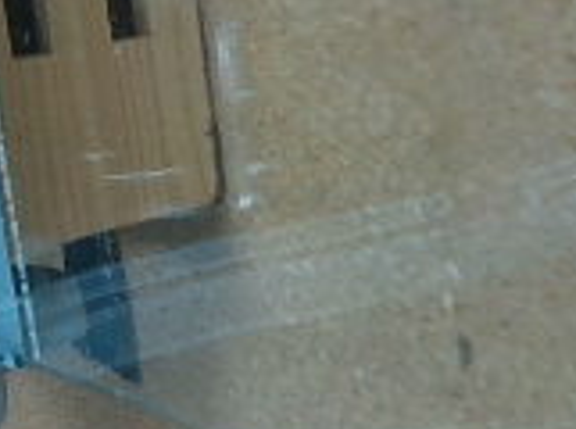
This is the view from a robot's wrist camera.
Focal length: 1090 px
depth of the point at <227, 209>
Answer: 10.8 in
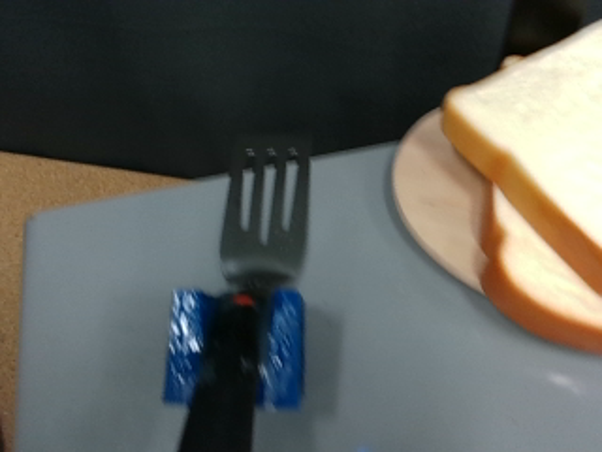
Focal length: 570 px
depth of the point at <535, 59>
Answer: 10.1 in
